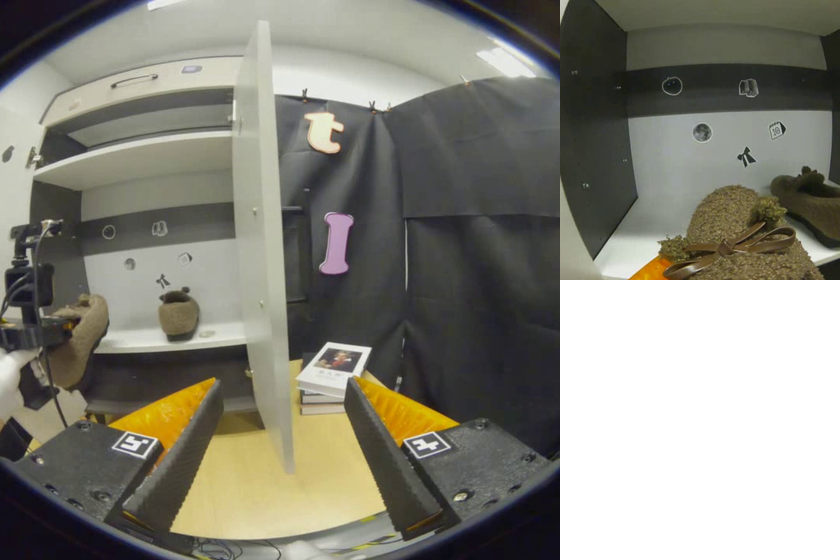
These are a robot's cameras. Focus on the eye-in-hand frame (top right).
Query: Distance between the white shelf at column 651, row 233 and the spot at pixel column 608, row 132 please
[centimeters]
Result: 19.9
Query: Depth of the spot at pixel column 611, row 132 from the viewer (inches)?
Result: 12.4
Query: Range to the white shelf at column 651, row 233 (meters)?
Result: 0.281
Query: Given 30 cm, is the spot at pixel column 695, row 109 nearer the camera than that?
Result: no
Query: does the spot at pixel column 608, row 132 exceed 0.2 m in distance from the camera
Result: yes
